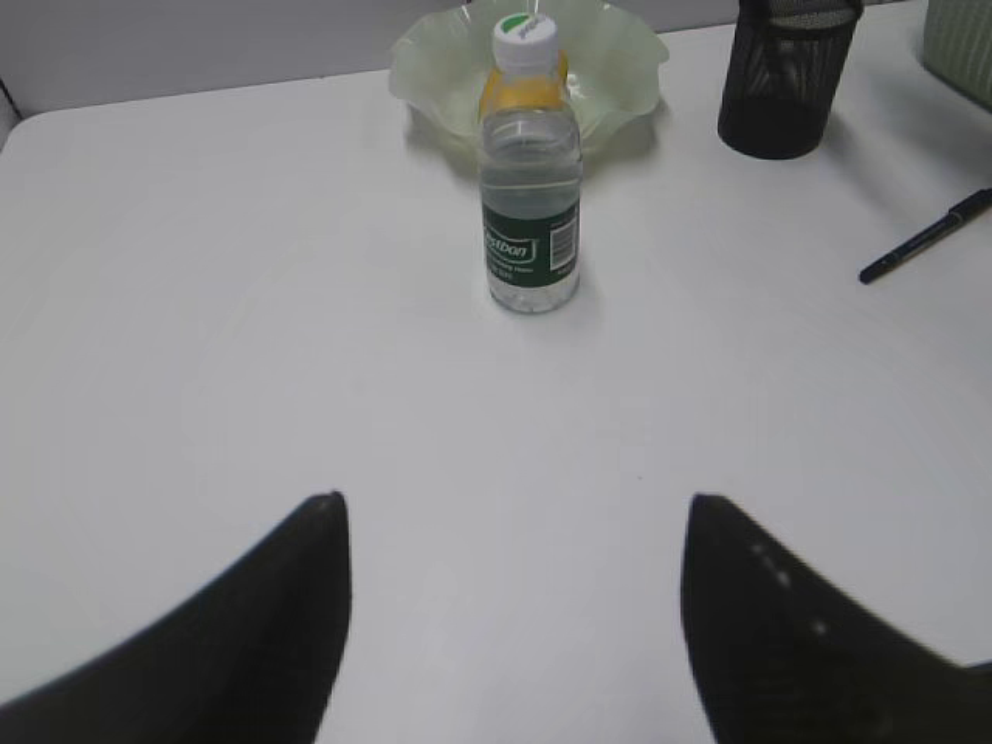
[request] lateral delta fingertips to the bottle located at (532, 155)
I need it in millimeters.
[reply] 15 millimeters to the right
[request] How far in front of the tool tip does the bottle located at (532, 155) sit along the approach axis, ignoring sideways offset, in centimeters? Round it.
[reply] 31 centimeters
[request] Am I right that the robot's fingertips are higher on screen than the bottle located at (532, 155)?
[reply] no
